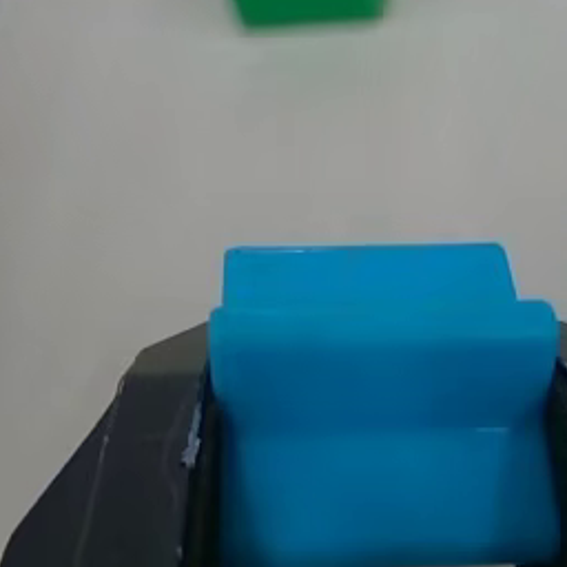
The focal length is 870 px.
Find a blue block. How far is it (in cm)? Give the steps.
Location: (384, 397)
Edge pixels: (223, 410), (546, 406)
Span in pixels = sqrt((546 - 223)^2 + (410 - 406)^2) = 323 px
True span ≈ 2.9 cm
Depth = focal length * true span / span in pixels = 870 * 2.9 / 323 = 7.8 cm
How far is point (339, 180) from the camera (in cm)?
14.6
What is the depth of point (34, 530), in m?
0.064
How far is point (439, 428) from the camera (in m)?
0.078
